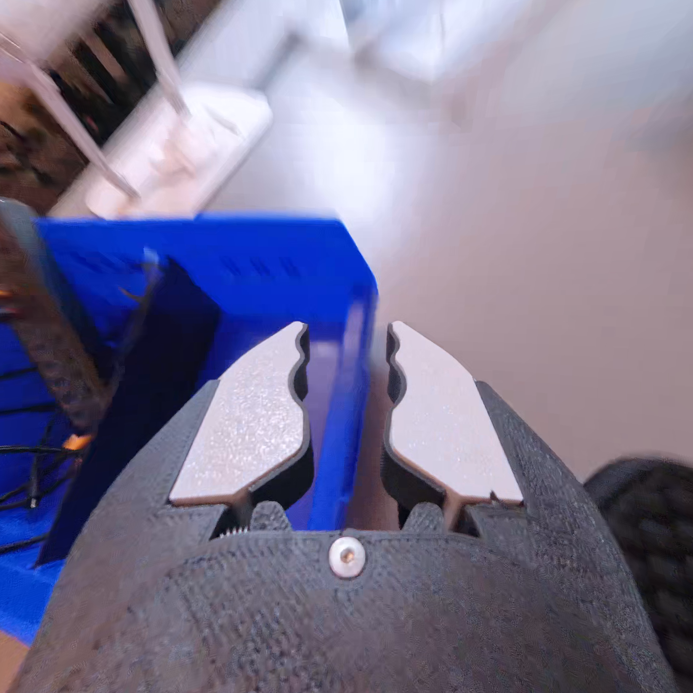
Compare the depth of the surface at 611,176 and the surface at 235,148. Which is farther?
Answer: the surface at 235,148
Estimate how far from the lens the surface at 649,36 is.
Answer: about 29.6 cm
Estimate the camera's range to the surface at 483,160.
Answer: about 29.0 cm
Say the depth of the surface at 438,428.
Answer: about 7.8 cm
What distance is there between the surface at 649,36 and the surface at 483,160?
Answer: about 20.6 cm
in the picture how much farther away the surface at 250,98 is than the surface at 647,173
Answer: about 15.2 cm
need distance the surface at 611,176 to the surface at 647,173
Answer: about 2.5 cm
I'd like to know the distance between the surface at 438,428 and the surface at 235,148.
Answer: about 41.5 cm
